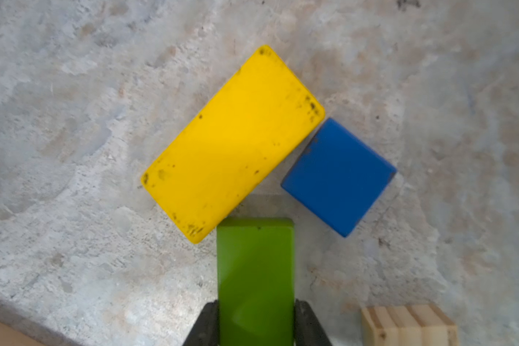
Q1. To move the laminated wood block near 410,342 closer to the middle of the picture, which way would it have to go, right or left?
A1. left

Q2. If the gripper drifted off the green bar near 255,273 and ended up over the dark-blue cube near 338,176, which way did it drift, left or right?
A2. right

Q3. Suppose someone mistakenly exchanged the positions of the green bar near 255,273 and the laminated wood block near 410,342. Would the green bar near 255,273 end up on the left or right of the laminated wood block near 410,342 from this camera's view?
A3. right

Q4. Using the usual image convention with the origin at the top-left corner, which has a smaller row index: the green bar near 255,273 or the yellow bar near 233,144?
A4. the yellow bar

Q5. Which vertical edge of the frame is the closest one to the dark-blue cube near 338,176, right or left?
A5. right

